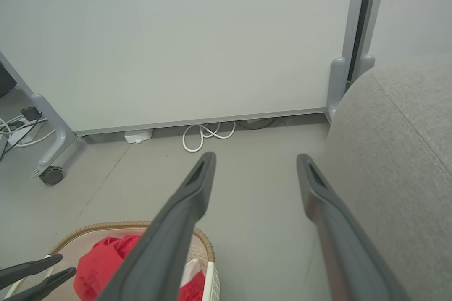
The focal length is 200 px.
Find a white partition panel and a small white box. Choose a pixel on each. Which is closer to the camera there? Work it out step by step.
White partition panel: at (180, 61), depth ≈ 57.4 cm
Small white box: at (137, 135), depth ≈ 77.2 cm
Comparison: 57.4 < 77.2
Closer to the camera: white partition panel
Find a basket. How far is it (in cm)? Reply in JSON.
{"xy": [202, 242], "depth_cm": 32.2}
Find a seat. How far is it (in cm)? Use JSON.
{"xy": [432, 146], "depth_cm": 17.5}
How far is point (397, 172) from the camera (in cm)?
19.3
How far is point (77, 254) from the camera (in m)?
0.36
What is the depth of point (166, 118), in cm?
70.8
